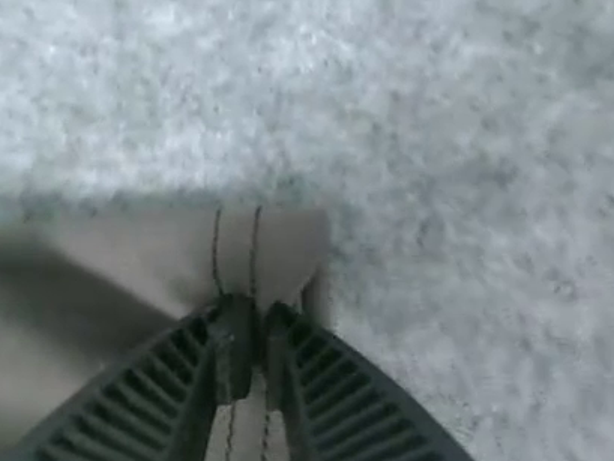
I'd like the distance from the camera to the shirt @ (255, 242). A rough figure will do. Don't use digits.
one hundred twenty-one millimetres

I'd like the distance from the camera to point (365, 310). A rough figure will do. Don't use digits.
one hundred twenty-nine millimetres

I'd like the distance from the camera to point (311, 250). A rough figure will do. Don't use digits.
one hundred twenty-four millimetres

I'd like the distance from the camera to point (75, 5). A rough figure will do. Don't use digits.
one hundred twelve millimetres

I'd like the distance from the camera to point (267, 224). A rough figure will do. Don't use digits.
one hundred twenty-two millimetres

